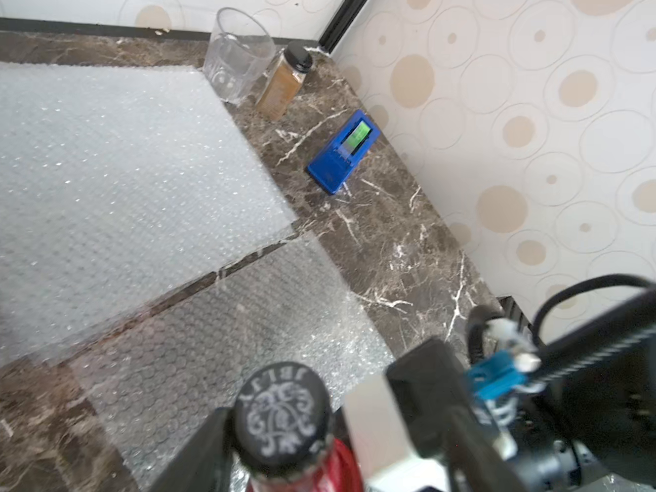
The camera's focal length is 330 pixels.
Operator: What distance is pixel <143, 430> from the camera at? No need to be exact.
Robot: Looks like 28 cm.
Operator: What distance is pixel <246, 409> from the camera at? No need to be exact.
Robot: Looks like 9 cm.
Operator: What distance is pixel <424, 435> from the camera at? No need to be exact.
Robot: Looks like 11 cm.
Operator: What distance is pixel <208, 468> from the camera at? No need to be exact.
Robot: Looks like 8 cm.
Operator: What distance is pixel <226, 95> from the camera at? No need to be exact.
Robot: Looks like 49 cm.
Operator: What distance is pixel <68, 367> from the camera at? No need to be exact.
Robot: Looks like 27 cm.
